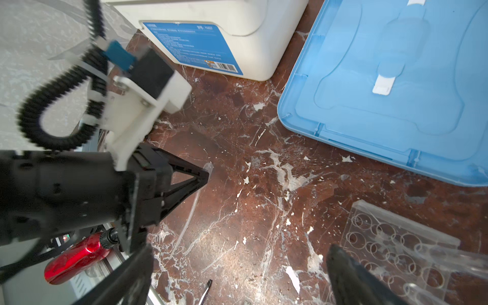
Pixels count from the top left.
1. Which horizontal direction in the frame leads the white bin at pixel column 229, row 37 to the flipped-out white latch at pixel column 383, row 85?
Right.
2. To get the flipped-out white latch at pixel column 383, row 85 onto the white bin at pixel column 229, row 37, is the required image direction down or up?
Up.
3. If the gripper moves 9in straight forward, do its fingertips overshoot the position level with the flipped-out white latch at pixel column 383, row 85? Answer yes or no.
Yes.
